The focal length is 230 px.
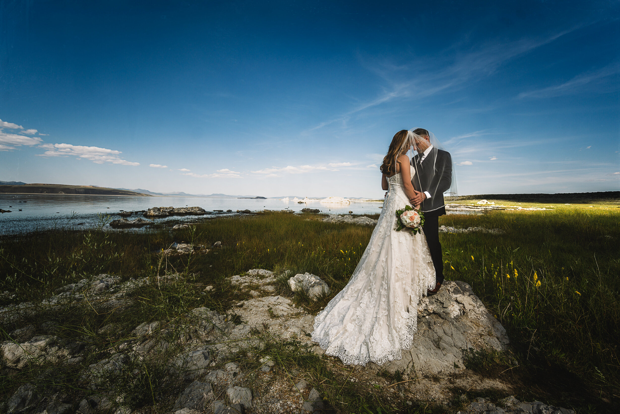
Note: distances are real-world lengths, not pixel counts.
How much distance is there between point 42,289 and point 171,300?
2.62m

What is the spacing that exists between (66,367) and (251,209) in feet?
98.4

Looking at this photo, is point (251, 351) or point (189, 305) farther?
point (189, 305)

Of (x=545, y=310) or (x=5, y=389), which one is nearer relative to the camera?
(x=5, y=389)

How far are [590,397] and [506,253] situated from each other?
4.88 meters

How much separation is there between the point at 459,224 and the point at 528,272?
413 inches

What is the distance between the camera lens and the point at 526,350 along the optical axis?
2.65m

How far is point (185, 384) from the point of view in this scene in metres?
2.22

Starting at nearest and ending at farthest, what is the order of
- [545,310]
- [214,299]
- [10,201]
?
1. [545,310]
2. [214,299]
3. [10,201]

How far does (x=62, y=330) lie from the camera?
2.92 meters

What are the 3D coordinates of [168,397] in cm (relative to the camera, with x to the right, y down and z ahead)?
(-130, 174, 206)

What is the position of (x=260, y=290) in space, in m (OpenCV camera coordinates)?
(-1.04, 1.75, 4.73)

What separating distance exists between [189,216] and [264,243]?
15813mm

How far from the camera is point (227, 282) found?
16.5ft

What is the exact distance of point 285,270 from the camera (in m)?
5.29

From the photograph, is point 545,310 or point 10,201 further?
point 10,201

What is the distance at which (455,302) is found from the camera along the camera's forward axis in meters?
3.05

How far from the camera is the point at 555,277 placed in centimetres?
416

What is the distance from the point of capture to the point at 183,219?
18484 millimetres

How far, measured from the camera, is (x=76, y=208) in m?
22.6

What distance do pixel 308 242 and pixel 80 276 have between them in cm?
618

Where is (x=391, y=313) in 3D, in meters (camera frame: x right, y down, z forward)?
(1.00, 1.30, 2.75)

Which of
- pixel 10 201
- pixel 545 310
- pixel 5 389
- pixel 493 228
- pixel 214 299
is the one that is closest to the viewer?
pixel 5 389
